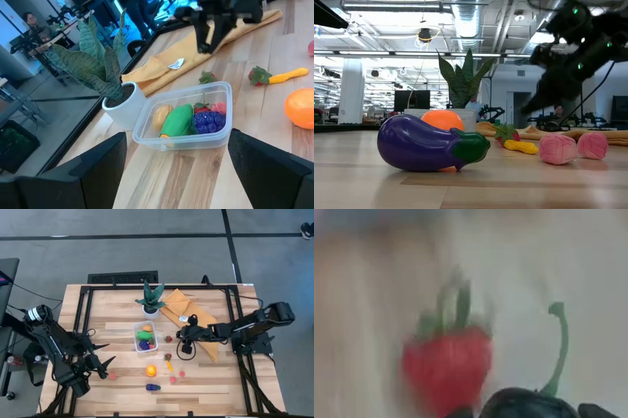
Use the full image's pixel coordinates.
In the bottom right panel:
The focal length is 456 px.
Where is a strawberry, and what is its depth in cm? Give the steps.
Location: (448, 365)
Edge pixels: (402, 368), (487, 332)
Size in the image = sqrt((487 - 402)^2 + (368 - 332)^2) = 92 px
Physical size: about 3.2 cm
Depth = focal length * physical size / size in the image = 456 * 3.2 / 92 = 15.9 cm
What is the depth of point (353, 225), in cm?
20.9
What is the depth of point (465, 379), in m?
0.154
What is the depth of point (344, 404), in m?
0.167
